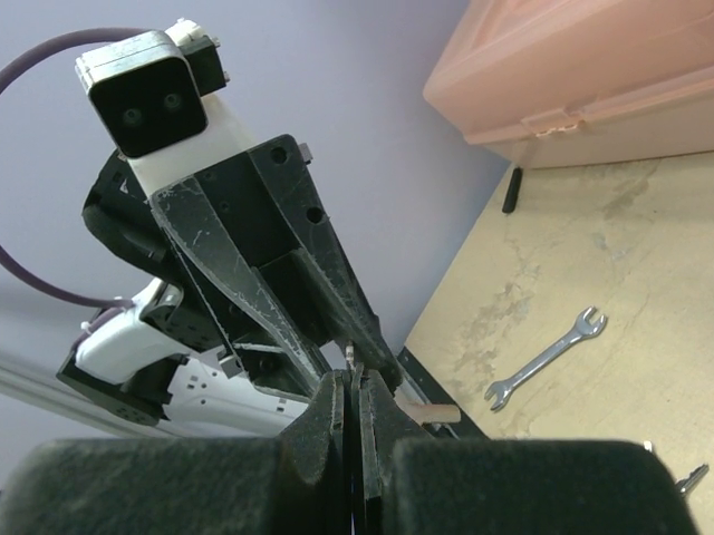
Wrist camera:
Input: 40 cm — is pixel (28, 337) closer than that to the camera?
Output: No.
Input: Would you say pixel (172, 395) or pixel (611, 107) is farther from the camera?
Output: Pixel (172, 395).
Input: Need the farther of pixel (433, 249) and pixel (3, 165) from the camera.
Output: Pixel (433, 249).
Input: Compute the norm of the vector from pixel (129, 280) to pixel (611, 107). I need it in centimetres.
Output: 66.7 cm.
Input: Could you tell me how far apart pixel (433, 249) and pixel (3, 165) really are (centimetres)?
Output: 65.3 cm.
